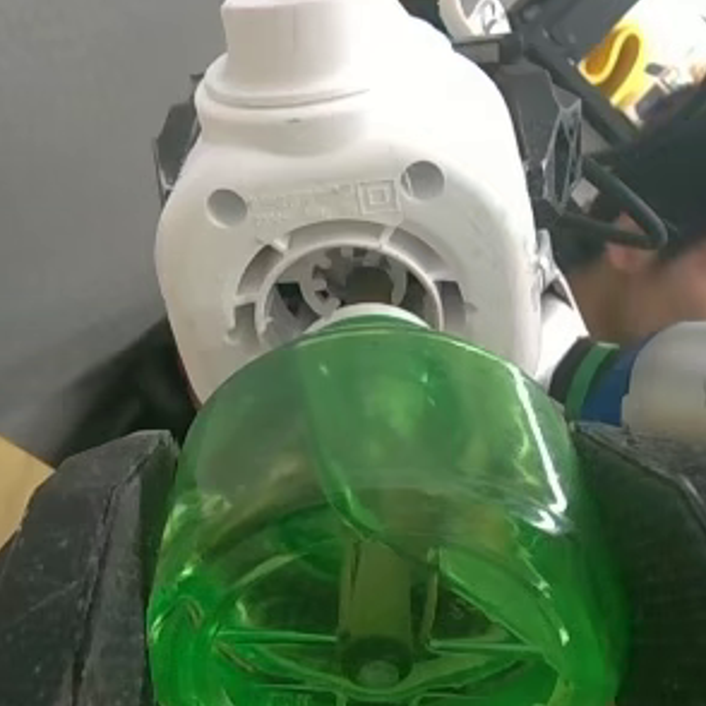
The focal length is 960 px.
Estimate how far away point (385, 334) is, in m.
0.10
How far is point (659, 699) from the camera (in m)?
0.08
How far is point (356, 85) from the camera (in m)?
0.12
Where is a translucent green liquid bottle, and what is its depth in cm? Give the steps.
Location: (385, 618)
Endpoints: (170, 520), (622, 620)
Apparent span = √((622 − 170)² + (620 − 520)²) = 463 px
Physical span ≈ 4.0 cm
Distance from the camera = focal length × physical span / apparent span = 960 × 4.0 / 463 = 8.3 cm
